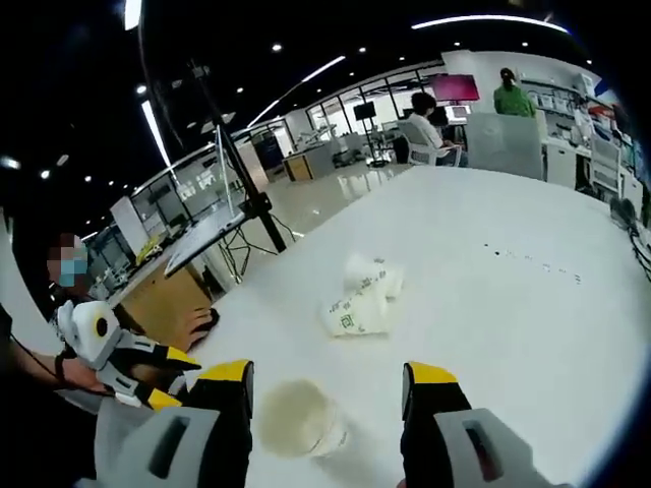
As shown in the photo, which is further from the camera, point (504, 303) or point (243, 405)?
point (504, 303)

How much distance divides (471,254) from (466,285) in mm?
87

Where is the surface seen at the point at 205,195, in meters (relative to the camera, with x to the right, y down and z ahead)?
(-3.346, -1.797, 5.041)

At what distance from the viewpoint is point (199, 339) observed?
0.408 metres

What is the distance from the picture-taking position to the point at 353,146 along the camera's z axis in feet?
15.493

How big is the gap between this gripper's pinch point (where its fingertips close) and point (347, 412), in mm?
155

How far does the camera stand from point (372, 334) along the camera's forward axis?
298mm

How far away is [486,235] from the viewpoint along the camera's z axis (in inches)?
14.84

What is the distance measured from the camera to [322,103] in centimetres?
489.8

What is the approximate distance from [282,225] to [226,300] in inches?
97.39

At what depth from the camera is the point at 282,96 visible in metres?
4.127

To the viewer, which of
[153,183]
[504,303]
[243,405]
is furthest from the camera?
[153,183]

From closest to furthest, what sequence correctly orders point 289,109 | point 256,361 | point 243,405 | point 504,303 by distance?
point 243,405, point 504,303, point 256,361, point 289,109

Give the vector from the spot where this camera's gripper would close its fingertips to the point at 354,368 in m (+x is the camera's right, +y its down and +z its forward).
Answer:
(0.026, 0.090, 0.134)

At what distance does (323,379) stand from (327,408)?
0.439 ft

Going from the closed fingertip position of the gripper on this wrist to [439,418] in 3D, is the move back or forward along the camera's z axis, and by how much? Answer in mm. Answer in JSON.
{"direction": "back", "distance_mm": 79}

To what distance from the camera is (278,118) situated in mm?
5264

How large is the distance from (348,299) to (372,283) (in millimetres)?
48

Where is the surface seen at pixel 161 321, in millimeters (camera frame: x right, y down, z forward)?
(-1510, 557, 1458)

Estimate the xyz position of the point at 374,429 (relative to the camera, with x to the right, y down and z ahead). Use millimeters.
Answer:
(54, 192, 183)

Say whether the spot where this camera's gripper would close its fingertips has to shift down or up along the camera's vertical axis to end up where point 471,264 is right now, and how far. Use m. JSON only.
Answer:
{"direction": "up", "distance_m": 0.048}

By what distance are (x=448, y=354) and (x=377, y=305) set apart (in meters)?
0.119

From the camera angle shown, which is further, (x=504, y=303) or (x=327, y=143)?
(x=327, y=143)

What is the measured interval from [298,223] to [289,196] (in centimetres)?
169.0

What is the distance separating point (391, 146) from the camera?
388.2cm

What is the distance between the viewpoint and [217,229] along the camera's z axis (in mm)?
515
